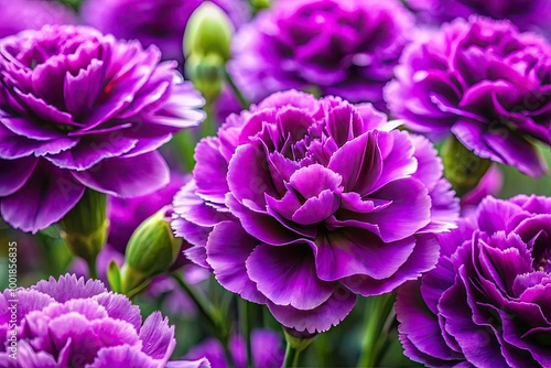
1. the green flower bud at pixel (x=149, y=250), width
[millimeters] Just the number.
12
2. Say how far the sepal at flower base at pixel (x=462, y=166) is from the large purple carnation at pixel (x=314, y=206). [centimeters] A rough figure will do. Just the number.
8
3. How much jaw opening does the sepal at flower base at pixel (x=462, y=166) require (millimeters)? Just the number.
13
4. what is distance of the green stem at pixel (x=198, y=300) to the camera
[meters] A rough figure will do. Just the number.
0.31
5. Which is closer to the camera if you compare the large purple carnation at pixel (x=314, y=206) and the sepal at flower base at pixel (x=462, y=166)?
large purple carnation
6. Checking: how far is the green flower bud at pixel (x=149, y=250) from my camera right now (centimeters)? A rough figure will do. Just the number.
29
